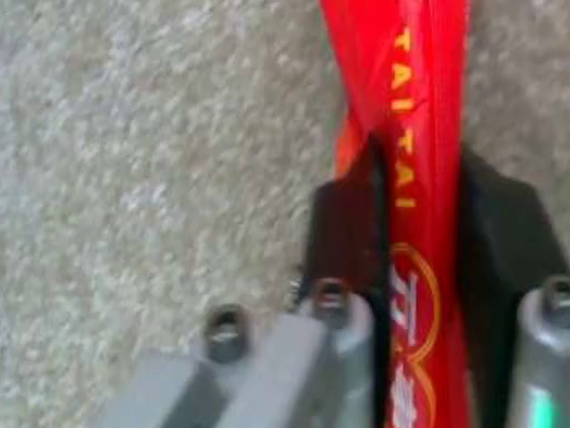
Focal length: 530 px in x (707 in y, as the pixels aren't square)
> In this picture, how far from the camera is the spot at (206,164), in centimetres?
~17.9 centimetres
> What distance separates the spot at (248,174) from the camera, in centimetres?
~17.1 centimetres
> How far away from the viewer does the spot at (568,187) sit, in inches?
~4.8 inches
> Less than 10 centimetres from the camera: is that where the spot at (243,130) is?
No
